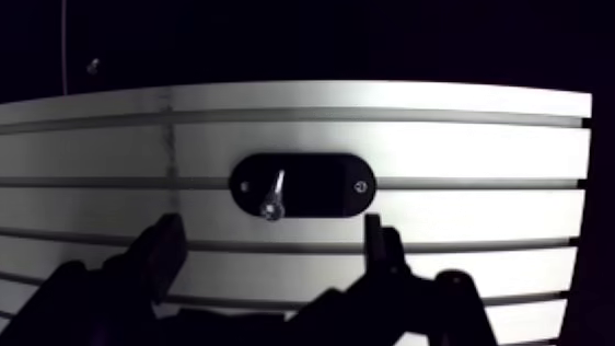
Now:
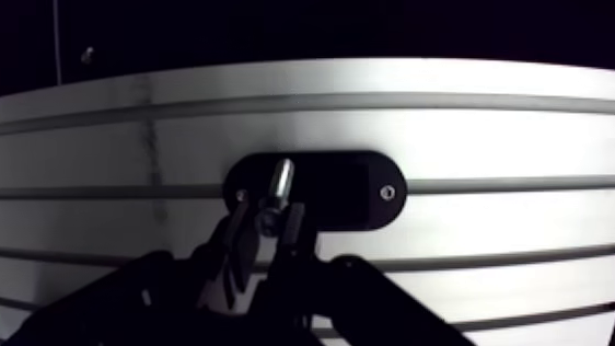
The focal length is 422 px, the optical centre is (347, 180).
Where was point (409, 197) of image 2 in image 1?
[378, 191]
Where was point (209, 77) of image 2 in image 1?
[221, 90]
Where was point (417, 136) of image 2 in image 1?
[387, 142]
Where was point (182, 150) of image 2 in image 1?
[196, 149]
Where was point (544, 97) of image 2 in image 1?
[494, 113]
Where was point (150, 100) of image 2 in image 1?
[171, 108]
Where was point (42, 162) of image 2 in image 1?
[71, 156]
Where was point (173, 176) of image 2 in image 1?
[187, 170]
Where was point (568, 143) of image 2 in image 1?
[515, 151]
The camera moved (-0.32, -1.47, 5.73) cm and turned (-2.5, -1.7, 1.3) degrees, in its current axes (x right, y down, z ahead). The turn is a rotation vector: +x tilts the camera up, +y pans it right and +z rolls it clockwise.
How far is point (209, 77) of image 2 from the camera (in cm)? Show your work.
In image 1: (221, 90)
Lens distortion: too large to triangulate
Estimated depth ≈ 22.6 cm
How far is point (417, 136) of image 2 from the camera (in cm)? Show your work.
In image 1: (387, 142)
Lens distortion: small
Corrected for the turn = (387, 142) rotated by (2.5, 1.7, -1.3) degrees = (399, 122)
Disparity in x = 399 - 417 = -18 px
Pixels from centre = 399 - 347 = 52 px
Depth = (focal length × move right - pixels from centre × move ahead) / disparity = (422 × (-0.32) - 52 × 5.73) / (-18) = (-135.04 - 297.96) / (-18) = -433 / (-18) = 24.1 cm
